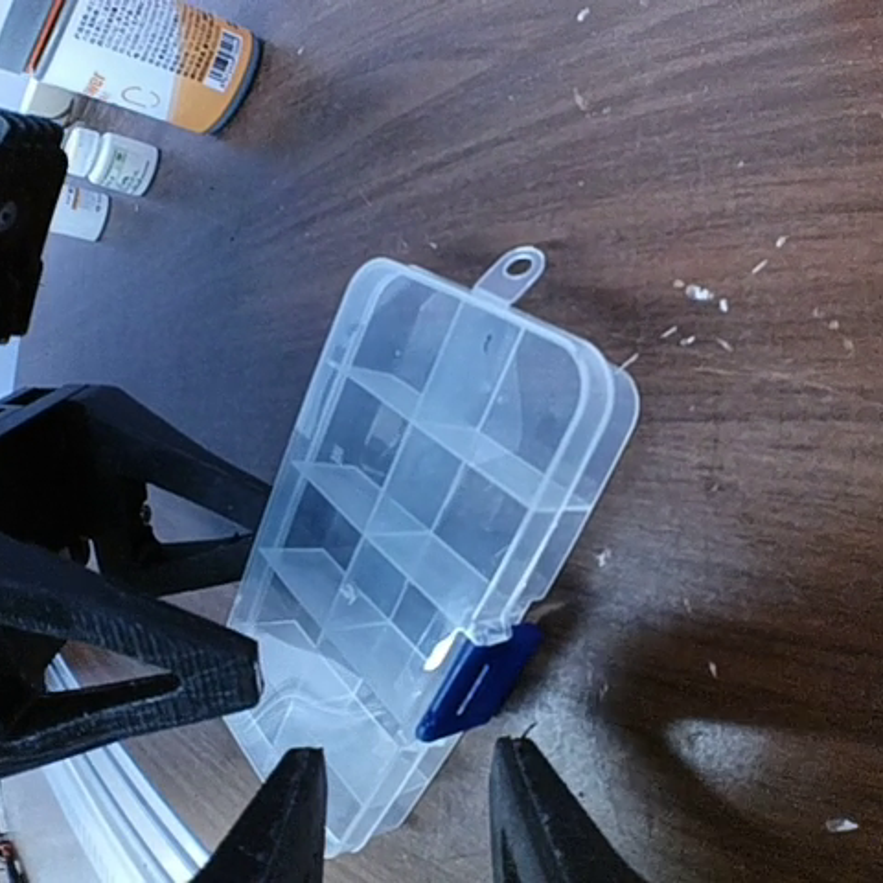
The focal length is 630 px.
Question: If I'm looking into the lens and want the blue latch moved next to the labelled bottle at [118, 164], do I move it to my left or right?
Answer: Right

Question: If the labelled bottle at [118, 164] were moved to the other side of the blue latch, which way would it travel in the picture, left or right?
Answer: Right

Question: If the camera focused exactly on the labelled bottle at [118, 164], would the blue latch be blurred because it lies behind the focus or in front of the focus?
Answer: In front of the focus

